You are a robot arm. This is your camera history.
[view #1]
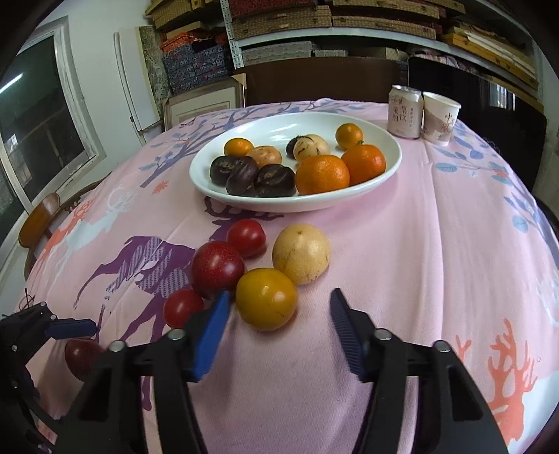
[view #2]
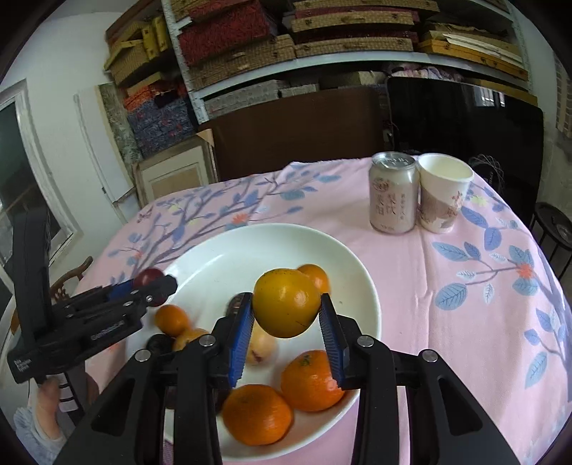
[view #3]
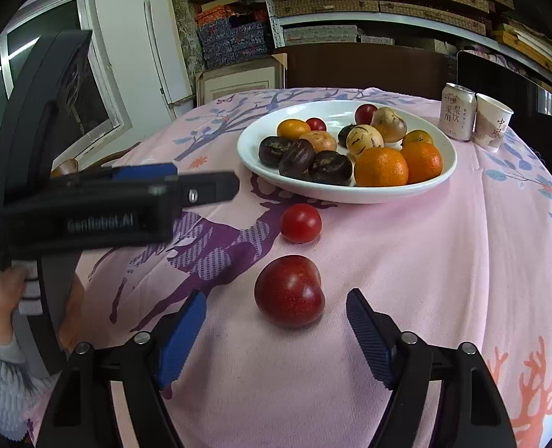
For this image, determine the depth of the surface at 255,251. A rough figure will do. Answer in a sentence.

It's about 175 mm away.

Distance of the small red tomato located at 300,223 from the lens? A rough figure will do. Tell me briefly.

Around 159 mm.

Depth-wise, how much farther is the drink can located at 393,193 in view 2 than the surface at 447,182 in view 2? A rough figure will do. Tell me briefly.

Around 40 mm, I think.

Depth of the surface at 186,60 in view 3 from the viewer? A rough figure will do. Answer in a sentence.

I'd say 1165 mm.

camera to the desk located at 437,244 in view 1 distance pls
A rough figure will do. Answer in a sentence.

Its depth is about 147 mm.

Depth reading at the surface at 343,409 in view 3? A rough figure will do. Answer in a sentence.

That's 85 mm.

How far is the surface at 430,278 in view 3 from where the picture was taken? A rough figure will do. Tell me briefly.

128 mm.

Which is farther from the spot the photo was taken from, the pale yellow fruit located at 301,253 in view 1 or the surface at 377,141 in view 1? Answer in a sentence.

The farther one is the surface at 377,141 in view 1.

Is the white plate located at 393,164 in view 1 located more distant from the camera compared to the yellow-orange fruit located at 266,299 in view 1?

Yep

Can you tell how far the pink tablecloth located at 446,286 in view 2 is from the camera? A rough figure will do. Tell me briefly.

176 mm, roughly.

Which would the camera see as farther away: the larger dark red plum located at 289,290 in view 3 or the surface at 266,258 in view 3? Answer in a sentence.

The surface at 266,258 in view 3 is farther.

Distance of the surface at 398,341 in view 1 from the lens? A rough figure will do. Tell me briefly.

Close to 67 mm.

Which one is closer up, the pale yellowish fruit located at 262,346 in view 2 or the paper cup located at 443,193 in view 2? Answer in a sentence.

It's the pale yellowish fruit.

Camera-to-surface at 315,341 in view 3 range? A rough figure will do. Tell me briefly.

Looks like 118 mm.

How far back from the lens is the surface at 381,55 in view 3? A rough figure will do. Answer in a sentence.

The camera is 760 mm from the surface at 381,55 in view 3.

